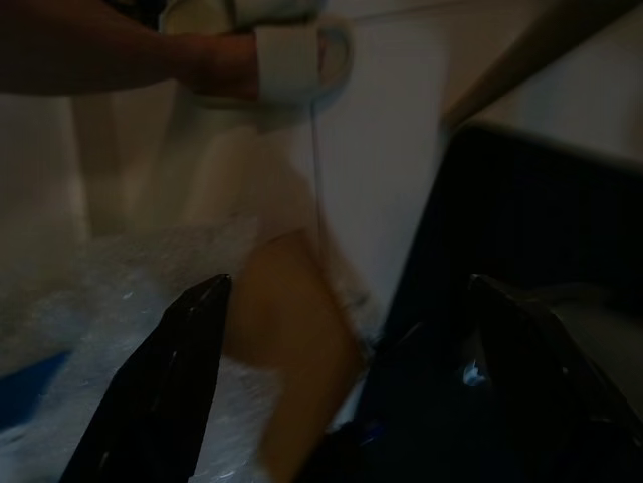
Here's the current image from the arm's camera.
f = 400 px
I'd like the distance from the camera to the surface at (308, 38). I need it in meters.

0.585 m

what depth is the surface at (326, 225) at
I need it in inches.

26.8 in

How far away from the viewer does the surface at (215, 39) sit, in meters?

0.569 m

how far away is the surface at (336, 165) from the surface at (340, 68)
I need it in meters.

0.148 m

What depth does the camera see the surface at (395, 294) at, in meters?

0.668 m

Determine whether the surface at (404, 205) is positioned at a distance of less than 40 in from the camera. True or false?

true

